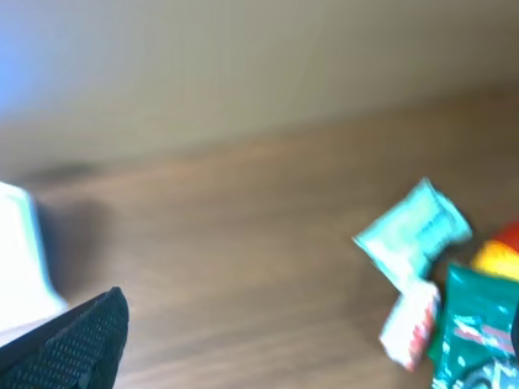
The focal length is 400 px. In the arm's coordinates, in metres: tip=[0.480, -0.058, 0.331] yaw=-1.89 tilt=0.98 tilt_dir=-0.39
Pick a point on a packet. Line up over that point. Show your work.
Packet: pixel (407, 236)
Spot straight below the gripper: (284, 386)
Gap right in the image ≈ 0.132 m
Gap up in the image ≈ 0.151 m
Image right, in the arm's axes = (cos(yaw), sin(yaw)) = (cos(-1.89), sin(-1.89)) = (-0.314, -0.949)
Image up, in the arm's axes = (-sin(yaw), cos(yaw)) = (0.949, -0.314)
Move = gap right · image right + gap up · image up = 0.132 · (-0.314, -0.949) + 0.151 · (0.949, -0.314) = (0.102, -0.173) m
New position = tip + move = (0.480, -0.058) + (0.102, -0.173) = (0.582, -0.231) m
Distance to move = √(0.102² + (-0.173)²) = 0.201 m
Lined up to begin with (within 0.02 m)? 0.201 ≥ 0.02, so no
